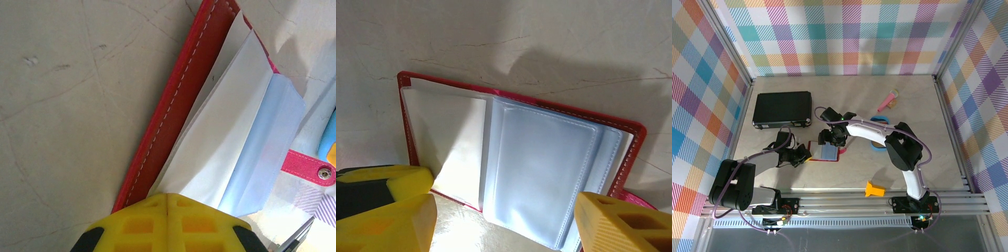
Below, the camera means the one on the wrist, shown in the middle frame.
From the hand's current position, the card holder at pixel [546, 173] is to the right.
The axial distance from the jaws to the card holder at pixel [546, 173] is three centimetres.
